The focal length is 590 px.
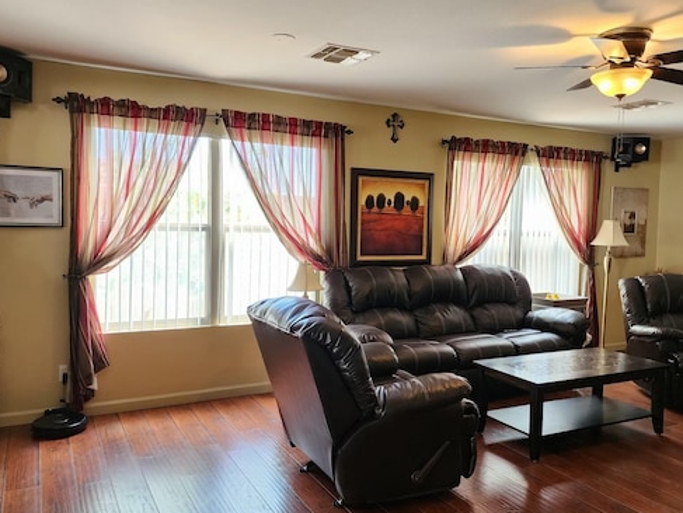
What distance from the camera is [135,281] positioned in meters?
4.53

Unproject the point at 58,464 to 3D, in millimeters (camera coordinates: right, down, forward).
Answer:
(-1622, 1196, 3492)

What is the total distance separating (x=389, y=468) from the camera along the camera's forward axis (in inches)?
114

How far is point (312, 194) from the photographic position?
502cm

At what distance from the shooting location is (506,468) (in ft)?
11.3

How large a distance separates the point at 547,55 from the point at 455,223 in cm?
232

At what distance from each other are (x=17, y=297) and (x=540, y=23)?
3.74 metres

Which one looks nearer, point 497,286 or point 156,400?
point 156,400

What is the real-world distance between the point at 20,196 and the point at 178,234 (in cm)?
108

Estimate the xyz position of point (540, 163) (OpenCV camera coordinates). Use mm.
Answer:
(2112, -988, 6123)

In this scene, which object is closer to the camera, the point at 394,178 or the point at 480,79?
the point at 480,79

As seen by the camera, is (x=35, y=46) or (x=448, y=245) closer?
(x=35, y=46)

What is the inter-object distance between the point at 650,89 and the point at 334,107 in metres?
2.55

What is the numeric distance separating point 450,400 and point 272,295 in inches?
94.9

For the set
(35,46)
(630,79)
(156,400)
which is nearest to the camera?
(630,79)

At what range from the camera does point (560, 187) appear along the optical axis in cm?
625

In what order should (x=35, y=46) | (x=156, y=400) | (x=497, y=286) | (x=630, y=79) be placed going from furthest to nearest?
(x=497, y=286)
(x=156, y=400)
(x=35, y=46)
(x=630, y=79)

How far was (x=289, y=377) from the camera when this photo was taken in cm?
313

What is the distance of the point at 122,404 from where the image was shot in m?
4.46

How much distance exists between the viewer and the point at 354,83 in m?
4.56

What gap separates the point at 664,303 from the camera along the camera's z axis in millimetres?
5171

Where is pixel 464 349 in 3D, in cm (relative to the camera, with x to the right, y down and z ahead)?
(95, 72, 449)

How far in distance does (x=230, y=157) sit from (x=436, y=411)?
2.78 meters
